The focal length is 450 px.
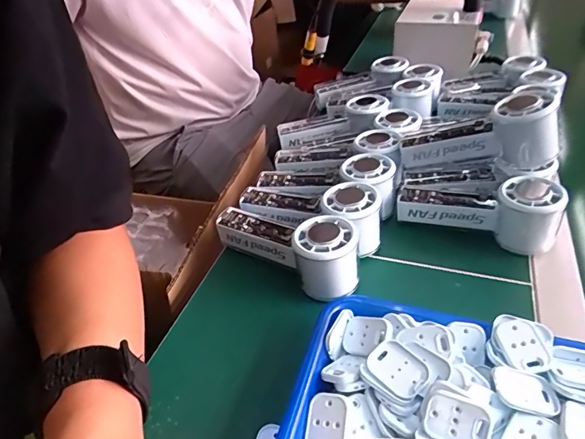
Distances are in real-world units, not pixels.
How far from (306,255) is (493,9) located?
0.876 m

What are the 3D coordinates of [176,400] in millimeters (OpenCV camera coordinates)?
(-89, 139, 343)

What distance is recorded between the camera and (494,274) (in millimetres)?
416

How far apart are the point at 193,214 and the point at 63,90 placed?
61.3 centimetres

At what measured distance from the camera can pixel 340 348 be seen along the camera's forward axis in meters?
0.348

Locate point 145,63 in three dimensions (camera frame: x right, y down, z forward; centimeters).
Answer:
(-27.4, -29.0, 83.1)

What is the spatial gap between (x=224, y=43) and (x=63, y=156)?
0.713 m

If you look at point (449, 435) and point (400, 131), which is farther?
point (400, 131)

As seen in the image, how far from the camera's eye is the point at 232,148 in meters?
0.968

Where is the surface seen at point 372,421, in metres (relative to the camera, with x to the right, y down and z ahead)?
(0.053, 0.135, 0.298)

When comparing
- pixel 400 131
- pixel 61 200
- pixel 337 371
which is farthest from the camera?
pixel 400 131

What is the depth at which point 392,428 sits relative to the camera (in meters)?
0.290

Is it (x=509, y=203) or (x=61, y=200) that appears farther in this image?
(x=509, y=203)

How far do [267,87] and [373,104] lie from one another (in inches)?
24.74

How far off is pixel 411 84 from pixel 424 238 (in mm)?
264

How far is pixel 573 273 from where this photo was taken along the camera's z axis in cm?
44.0

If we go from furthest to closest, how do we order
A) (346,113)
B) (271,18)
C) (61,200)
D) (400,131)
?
(271,18)
(346,113)
(400,131)
(61,200)

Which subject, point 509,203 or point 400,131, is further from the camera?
point 400,131

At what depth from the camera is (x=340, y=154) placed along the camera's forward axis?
53.2 centimetres

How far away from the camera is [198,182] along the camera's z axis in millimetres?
898

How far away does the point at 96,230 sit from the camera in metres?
0.322

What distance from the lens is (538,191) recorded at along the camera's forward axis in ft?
1.370

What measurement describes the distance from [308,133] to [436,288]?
0.266 meters
